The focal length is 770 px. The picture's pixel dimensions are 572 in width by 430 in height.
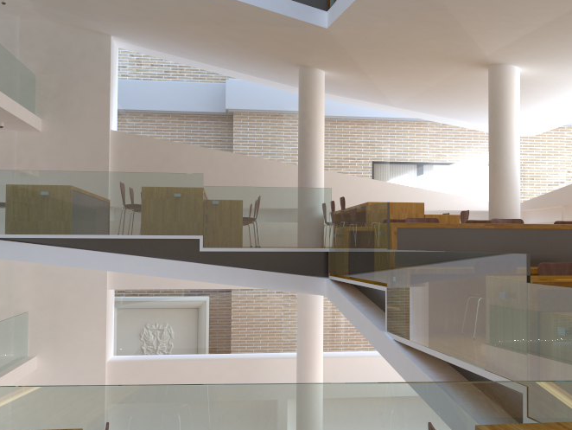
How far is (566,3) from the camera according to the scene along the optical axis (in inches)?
296

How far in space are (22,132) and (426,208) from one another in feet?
24.2

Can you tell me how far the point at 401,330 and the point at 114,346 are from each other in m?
8.53

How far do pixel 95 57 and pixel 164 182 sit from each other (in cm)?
526

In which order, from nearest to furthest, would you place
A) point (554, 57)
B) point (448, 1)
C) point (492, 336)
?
point (492, 336), point (448, 1), point (554, 57)

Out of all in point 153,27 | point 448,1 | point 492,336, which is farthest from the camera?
point 153,27

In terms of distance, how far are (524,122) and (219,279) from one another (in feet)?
23.5

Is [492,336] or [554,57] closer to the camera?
[492,336]

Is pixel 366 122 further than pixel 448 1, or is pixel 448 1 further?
pixel 366 122

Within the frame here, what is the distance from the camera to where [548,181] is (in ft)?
43.2

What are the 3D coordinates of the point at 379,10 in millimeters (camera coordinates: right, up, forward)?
(1060, 2305, 8603)

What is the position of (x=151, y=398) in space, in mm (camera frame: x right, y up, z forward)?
(-562, -770, 3276)

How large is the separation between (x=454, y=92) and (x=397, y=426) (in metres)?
9.81

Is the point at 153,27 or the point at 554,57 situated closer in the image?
the point at 554,57

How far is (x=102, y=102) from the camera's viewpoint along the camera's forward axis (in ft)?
45.5

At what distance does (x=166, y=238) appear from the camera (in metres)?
9.55

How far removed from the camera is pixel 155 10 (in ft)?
37.2

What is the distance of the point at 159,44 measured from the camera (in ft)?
44.7

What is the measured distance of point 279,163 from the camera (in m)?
14.2

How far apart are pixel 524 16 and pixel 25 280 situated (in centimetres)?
957

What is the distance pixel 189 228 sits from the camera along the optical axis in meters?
9.57

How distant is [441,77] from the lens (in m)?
11.5

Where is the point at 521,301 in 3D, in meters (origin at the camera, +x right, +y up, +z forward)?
(1.39, -0.51, 4.44)
